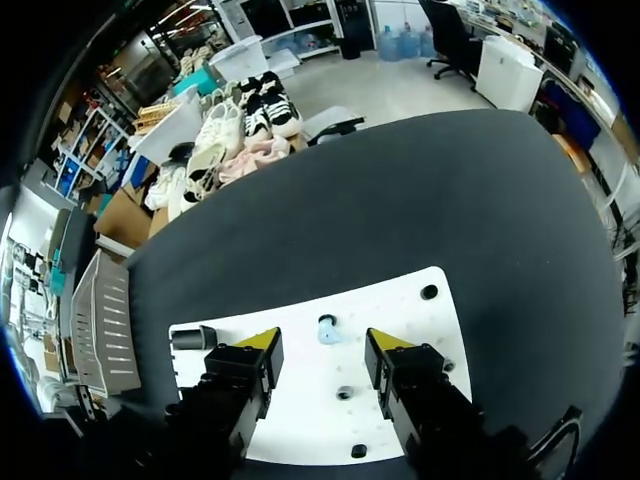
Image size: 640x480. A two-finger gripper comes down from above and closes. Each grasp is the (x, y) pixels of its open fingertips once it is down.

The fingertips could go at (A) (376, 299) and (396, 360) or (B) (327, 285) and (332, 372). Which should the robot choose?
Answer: B

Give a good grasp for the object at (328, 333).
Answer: [[307, 331], [351, 329]]

